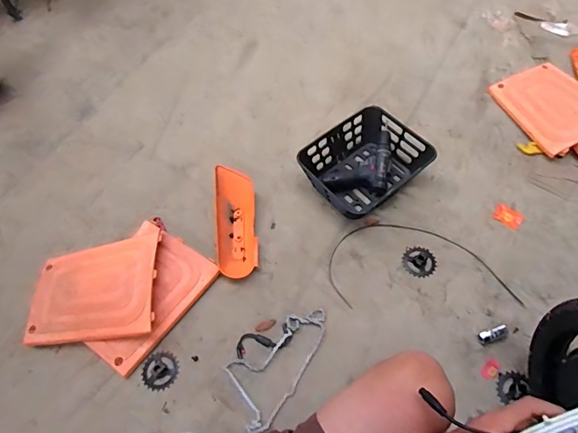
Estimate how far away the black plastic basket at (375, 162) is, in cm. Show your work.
Endpoints: (319, 193), (405, 125)
Real span ≈ 31.6 cm
Span in pixels = √((405 − 319)² + (193 − 125)²) = 110 px
Focal length ≈ 390 px
Distance = focal length × real span / span in pixels = 390 × 31.6 / 110 = 112.0 cm
